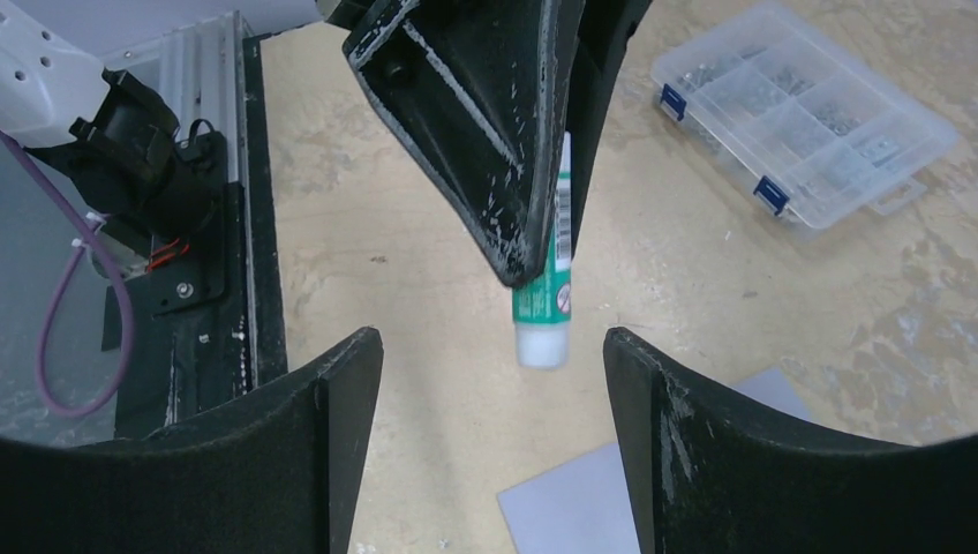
Operator: Does the glue stick at (541, 300) lie left or right of the jaws?
Robot: right
Operator: What is the projected distance from the fingertips to the glue stick at (541, 300) along the approach direction (millimetres)? Number only.
Robot: 19
